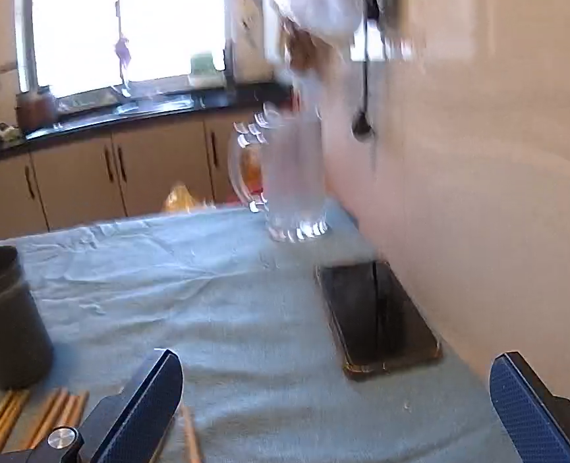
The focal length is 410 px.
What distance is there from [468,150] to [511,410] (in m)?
0.40

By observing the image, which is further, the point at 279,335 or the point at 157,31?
the point at 157,31

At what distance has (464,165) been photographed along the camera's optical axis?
438mm

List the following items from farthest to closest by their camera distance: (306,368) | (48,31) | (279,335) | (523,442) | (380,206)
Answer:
(48,31) > (380,206) > (279,335) > (306,368) > (523,442)

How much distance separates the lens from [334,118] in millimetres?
949

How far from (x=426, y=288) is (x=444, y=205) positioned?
0.493 feet

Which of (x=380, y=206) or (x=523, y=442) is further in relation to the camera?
(x=380, y=206)

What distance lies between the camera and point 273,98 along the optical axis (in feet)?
4.81

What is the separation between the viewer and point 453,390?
25.4cm

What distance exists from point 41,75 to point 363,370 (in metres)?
2.28

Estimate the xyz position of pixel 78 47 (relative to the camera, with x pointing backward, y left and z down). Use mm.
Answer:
(-1795, 1130, -971)

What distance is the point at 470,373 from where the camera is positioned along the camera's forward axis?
26.5 centimetres

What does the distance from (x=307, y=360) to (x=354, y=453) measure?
0.10 m

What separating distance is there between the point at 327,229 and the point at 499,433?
0.35 m

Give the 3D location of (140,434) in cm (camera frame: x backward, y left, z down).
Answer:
(-8.3, 3.6, 4.7)

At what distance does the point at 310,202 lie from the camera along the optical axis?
1.644 ft

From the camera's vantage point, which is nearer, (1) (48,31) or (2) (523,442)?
(2) (523,442)

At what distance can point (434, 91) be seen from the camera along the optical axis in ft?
1.56

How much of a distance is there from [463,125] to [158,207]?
1323 mm

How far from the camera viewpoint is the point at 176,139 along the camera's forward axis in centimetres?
145.8

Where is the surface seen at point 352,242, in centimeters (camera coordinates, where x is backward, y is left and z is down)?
(-48.9, -8.2, 1.4)

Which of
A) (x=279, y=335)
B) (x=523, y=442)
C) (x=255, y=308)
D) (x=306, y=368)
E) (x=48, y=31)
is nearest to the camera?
(x=523, y=442)

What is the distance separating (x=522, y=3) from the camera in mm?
282
